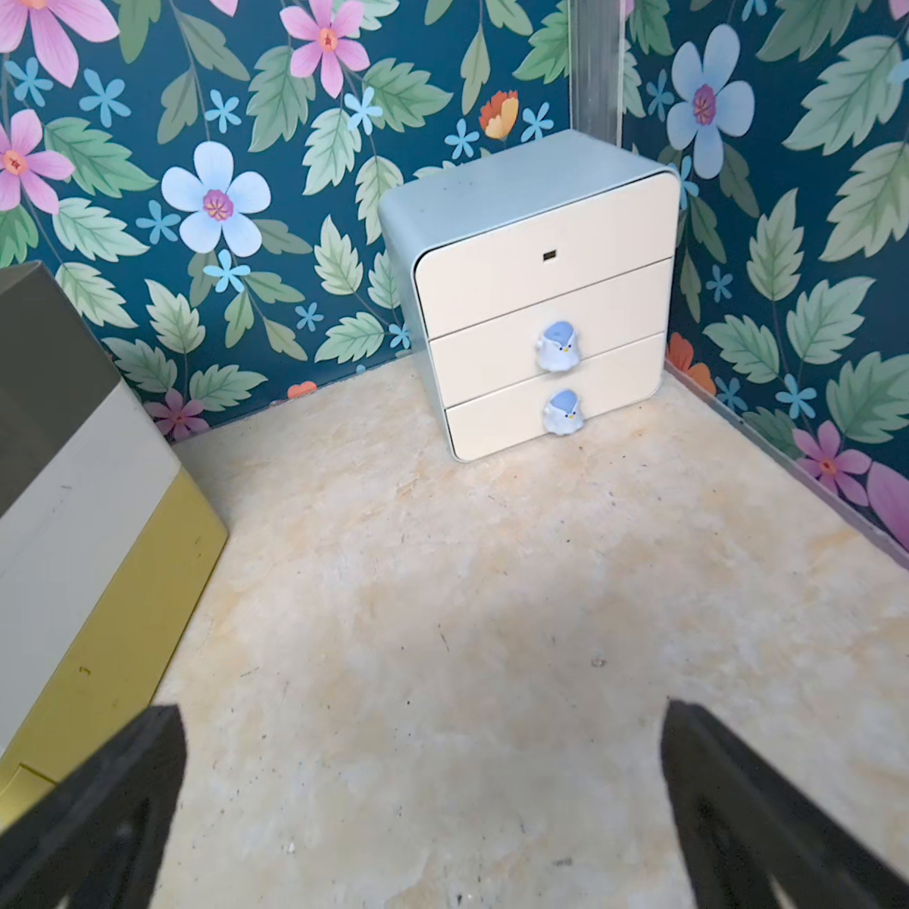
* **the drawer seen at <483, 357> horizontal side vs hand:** right
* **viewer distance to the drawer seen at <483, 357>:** 354 millimeters
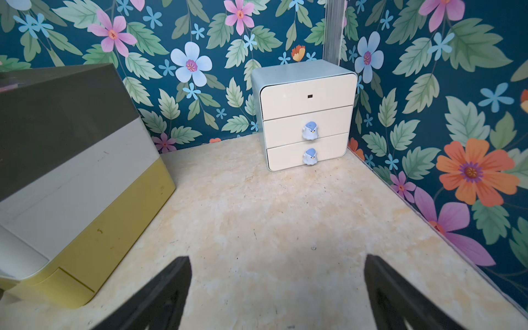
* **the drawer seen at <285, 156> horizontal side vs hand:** right
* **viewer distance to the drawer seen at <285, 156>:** 375 millimeters
